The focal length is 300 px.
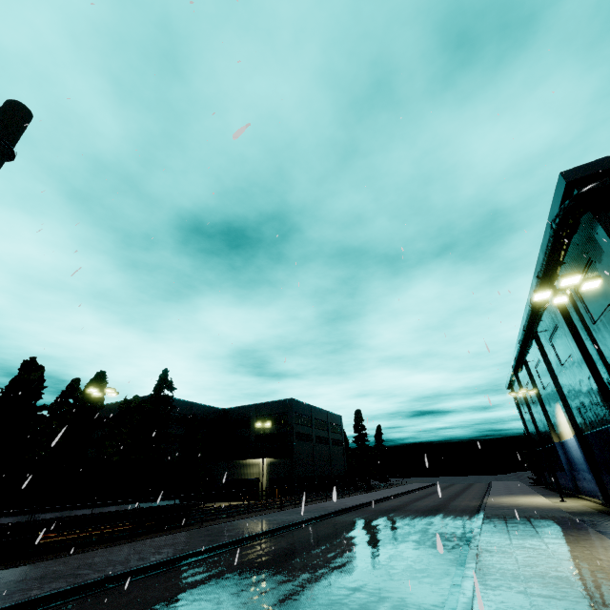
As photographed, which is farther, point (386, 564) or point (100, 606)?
point (386, 564)

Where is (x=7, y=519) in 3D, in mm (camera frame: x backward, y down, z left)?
(-13906, 9800, 13580)

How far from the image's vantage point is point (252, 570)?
11.9m

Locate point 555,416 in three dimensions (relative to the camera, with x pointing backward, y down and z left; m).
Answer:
(-32.84, 11.96, -26.94)

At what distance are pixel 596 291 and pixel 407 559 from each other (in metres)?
17.6

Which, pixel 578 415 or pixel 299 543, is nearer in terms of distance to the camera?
pixel 299 543

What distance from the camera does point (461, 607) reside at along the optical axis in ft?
23.6

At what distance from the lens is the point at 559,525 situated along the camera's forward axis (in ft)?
53.8

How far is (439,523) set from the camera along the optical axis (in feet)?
66.3

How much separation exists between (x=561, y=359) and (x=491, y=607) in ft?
86.0

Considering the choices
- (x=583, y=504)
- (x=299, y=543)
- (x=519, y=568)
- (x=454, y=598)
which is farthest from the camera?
(x=583, y=504)

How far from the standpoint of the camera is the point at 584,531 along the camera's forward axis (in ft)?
48.5

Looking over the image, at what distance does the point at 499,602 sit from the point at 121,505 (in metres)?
19.7

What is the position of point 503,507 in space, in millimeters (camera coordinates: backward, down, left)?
(-24500, 16270, -15963)

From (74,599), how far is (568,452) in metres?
41.6

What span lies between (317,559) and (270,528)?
7482mm

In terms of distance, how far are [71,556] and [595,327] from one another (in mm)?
31440

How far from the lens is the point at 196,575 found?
11.6m

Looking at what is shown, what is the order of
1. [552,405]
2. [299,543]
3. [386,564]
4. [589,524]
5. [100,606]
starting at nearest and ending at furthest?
1. [100,606]
2. [386,564]
3. [299,543]
4. [589,524]
5. [552,405]

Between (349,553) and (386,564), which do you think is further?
(349,553)

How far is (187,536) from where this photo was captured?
18000 millimetres

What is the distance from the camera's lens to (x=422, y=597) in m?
8.69

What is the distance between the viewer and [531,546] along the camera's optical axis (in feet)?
40.8
